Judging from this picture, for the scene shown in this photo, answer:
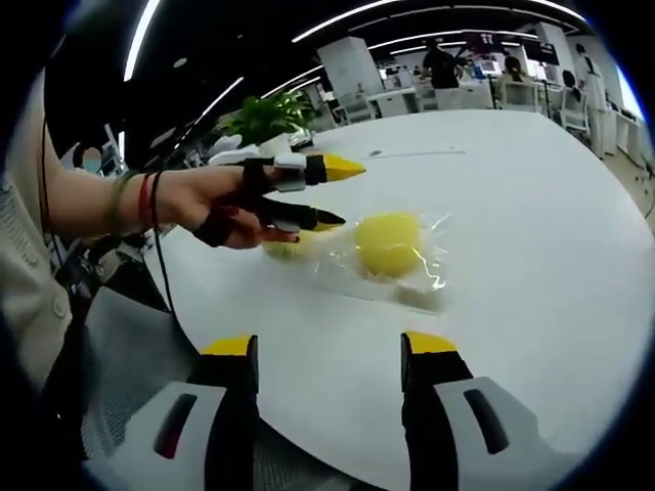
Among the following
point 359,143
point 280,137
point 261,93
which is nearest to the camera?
point 359,143

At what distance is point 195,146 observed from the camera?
4.910 m

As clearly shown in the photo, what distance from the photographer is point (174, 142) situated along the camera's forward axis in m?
4.545

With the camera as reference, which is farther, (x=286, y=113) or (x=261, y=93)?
(x=261, y=93)

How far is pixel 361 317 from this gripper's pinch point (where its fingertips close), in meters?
0.084

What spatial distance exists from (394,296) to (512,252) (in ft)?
0.489

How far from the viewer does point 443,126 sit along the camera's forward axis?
58.6 centimetres

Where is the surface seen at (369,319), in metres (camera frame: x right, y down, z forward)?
(0.041, 0.076, 0.200)

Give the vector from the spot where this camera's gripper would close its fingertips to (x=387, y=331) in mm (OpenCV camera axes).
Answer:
(43, 28, 55)

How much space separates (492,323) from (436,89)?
9.531 feet

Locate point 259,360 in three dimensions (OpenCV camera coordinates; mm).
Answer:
(-76, 130, 204)

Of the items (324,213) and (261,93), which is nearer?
(324,213)

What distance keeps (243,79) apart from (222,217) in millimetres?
6150

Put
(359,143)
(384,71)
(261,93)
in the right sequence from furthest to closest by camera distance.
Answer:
(261,93)
(384,71)
(359,143)

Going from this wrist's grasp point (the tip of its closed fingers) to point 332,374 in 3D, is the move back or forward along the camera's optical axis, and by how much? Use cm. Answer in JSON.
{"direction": "forward", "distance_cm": 4.1}

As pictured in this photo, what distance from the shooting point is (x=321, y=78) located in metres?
4.489

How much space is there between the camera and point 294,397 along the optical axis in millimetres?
160

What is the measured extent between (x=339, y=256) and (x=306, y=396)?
18.2 cm

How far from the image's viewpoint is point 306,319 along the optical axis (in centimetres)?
22.9

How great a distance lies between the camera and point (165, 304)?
0.390 meters

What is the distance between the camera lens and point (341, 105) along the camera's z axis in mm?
3064

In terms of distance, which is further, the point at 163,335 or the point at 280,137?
the point at 280,137

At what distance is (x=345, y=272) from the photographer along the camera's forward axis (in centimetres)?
26.3

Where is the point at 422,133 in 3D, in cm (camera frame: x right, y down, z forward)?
(29.8, -34.6, 58.1)

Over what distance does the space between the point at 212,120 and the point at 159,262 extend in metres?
6.006

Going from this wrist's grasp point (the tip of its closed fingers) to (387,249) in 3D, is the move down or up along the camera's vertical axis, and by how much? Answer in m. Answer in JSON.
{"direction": "up", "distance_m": 0.048}

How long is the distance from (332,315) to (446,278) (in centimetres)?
12.7
